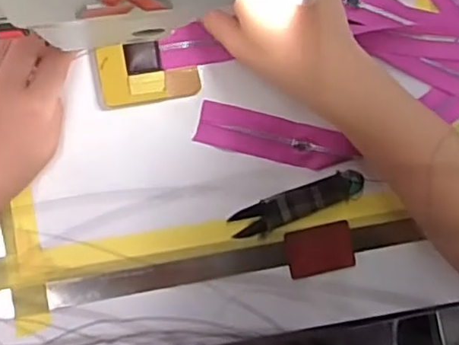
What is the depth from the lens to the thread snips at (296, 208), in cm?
44.8
